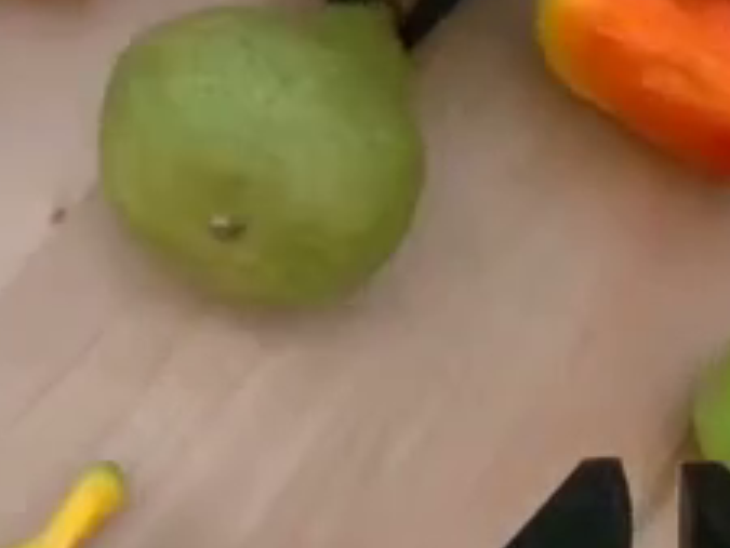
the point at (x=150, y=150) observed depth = 25 cm
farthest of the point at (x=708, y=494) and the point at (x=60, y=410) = the point at (x=60, y=410)
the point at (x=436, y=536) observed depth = 31 cm
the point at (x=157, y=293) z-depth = 31 cm
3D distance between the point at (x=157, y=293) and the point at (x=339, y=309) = 5 cm
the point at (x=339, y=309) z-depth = 32 cm
